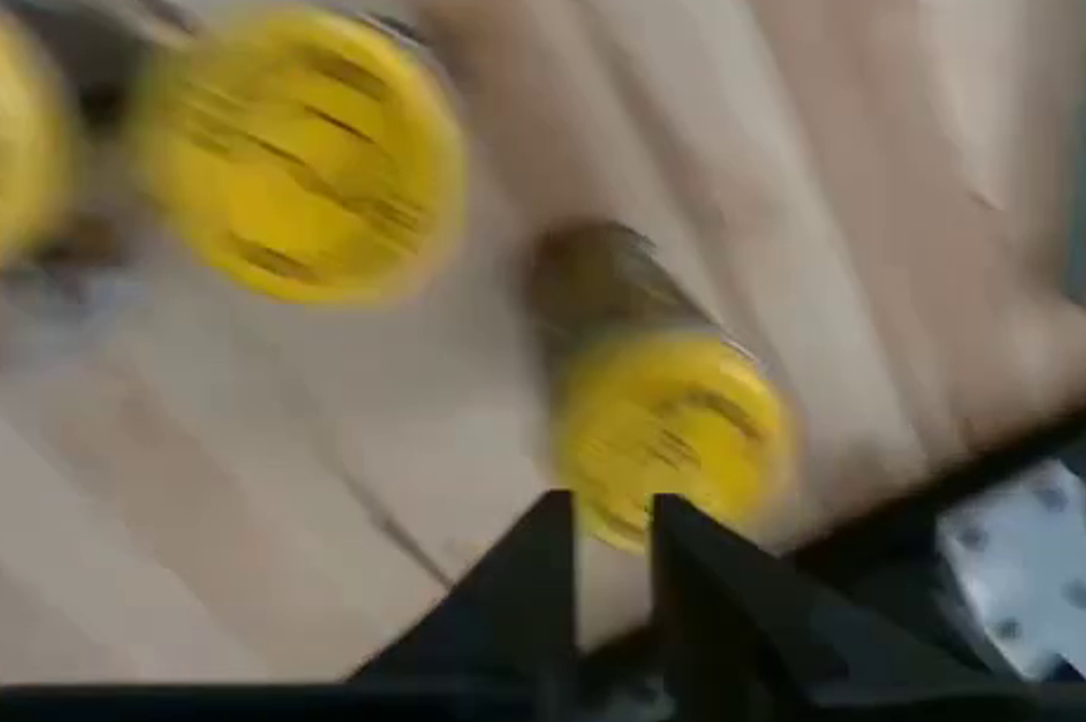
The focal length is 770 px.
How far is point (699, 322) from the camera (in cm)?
16.0
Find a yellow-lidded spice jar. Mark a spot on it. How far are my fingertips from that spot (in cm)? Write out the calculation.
Where the fingertips would meet: pixel (618, 524), depth ≈ 10.9 cm
Yellow-lidded spice jar: pixel (669, 414), depth ≈ 14.9 cm
Ahead = object depth - fingertip depth = 14.9 - 10.9 = 4.0 cm
Right of the fingertips ≈ 1.4 cm
Down from the fingertips ≈ -1.5 cm
Total distance = √(ahead² + right² + down²) = √(4.0² + 1.4² + (-1.5)²) = 4.5 cm
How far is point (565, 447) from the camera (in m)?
0.154
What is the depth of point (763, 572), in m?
0.079
